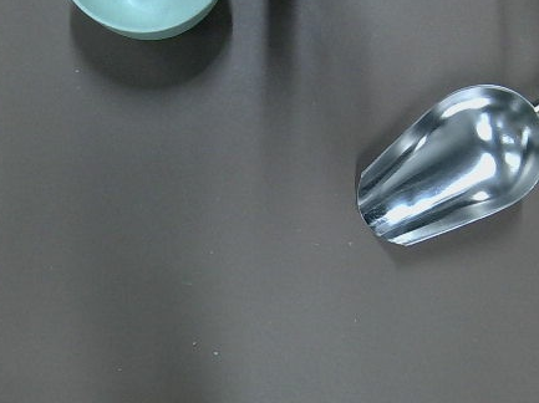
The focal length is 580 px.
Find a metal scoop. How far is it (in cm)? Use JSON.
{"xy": [469, 158], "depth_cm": 45.8}
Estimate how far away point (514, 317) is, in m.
0.474
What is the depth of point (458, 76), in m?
0.483
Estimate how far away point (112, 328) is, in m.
0.473
